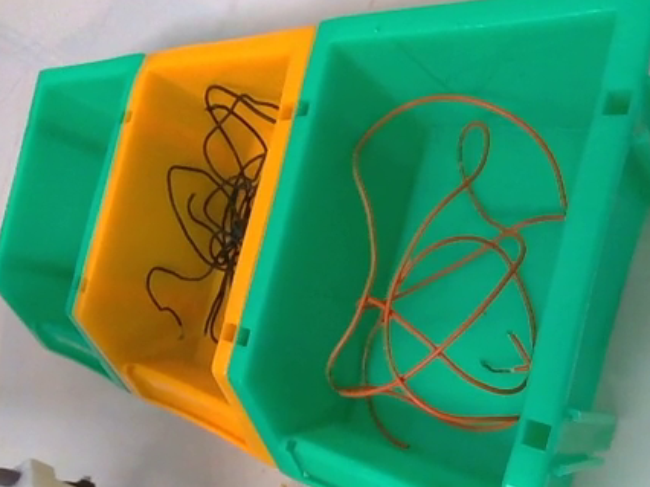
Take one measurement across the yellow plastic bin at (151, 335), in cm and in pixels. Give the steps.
Actual size ≈ 17.7 cm
Edges: (170, 409), (207, 44)
Apparent size = sqrt((207 - 170)^2 + (409 - 44)^2) = 367 px
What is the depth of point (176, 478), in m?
0.362
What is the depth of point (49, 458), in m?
0.459
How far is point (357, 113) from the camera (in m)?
0.238
